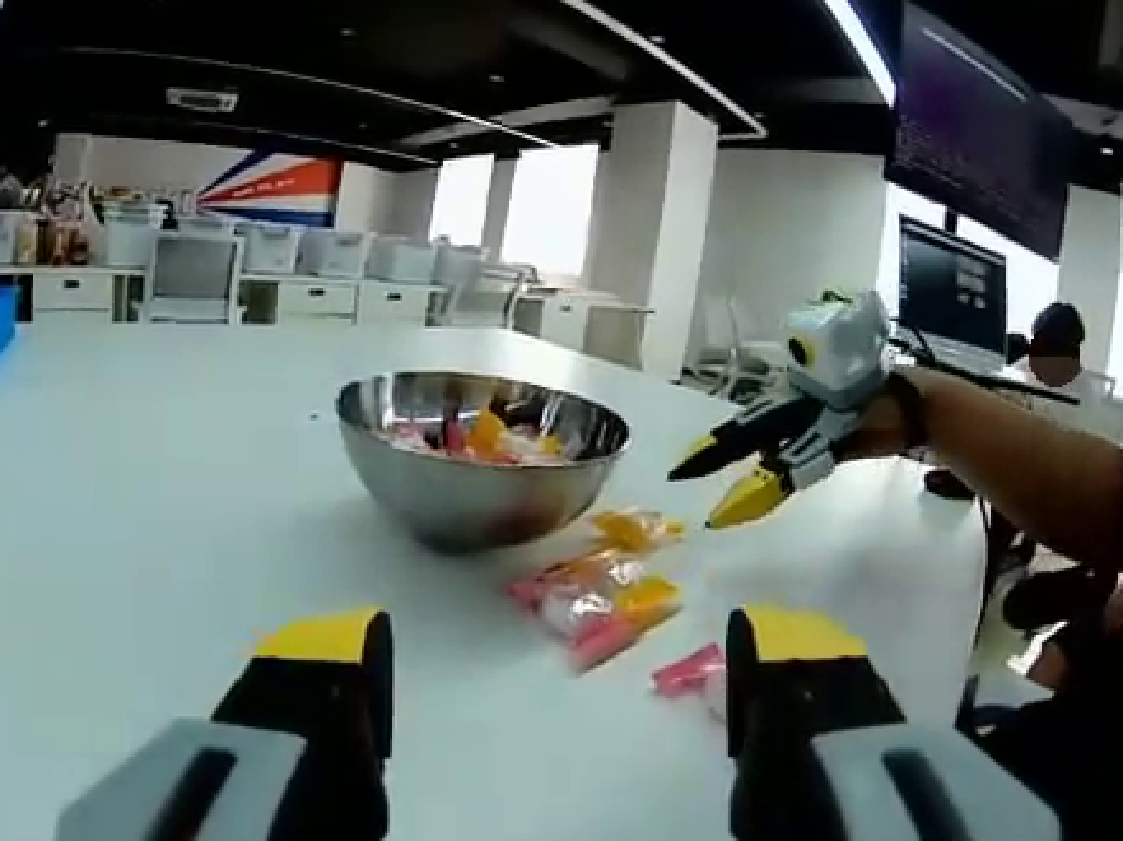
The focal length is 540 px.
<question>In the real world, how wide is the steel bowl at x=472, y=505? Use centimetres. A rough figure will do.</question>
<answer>15 cm wide.</answer>
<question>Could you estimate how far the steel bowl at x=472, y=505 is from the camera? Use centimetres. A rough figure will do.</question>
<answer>Estimated at 28 cm.</answer>
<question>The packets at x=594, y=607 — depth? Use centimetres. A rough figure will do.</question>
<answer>Around 27 cm.</answer>
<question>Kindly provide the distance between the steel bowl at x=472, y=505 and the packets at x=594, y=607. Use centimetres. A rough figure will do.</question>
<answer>Somewhere around 9 cm.</answer>
